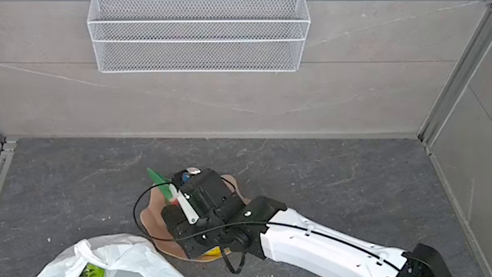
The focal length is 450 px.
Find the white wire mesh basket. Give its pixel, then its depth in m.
(209, 36), 0.898 m
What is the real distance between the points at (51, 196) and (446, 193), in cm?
100.7
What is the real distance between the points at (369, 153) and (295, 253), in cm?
72.1
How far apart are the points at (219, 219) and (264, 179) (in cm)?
49.3
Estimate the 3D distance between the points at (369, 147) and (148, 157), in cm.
59.7
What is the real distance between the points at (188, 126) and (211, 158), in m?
0.120
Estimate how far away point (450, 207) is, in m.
1.145
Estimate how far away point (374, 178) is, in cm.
114.8
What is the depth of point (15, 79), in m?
1.117
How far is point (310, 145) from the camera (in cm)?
121.7
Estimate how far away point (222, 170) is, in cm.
116.2
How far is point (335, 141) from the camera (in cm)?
121.5
